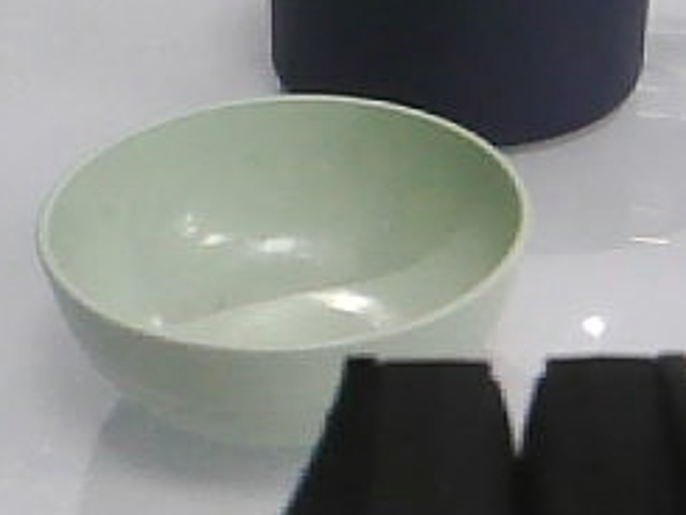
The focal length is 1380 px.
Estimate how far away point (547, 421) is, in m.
0.104
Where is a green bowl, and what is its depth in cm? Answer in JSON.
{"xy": [236, 247], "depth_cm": 46.3}
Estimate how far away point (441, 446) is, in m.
0.099
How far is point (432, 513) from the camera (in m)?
0.091
